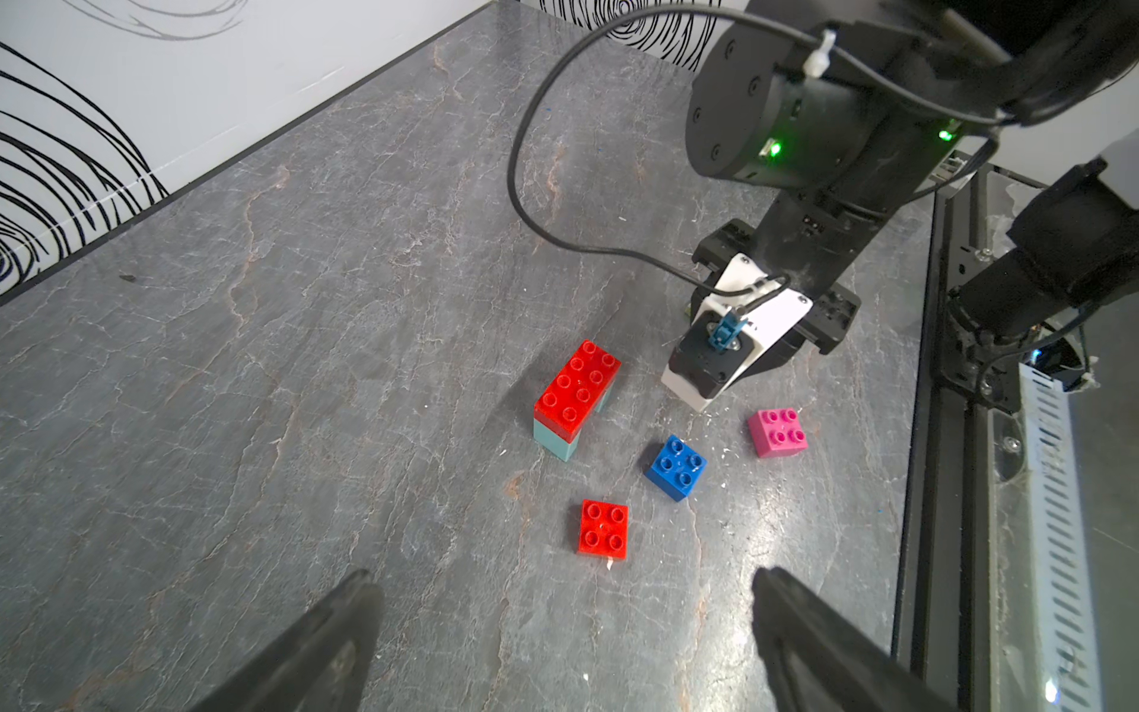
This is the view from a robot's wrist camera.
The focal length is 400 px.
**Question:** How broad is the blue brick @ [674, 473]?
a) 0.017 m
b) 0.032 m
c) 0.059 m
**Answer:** b) 0.032 m

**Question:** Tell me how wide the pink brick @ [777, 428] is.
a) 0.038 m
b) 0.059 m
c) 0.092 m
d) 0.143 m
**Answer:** a) 0.038 m

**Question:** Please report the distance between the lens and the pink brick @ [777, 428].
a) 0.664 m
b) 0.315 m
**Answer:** b) 0.315 m

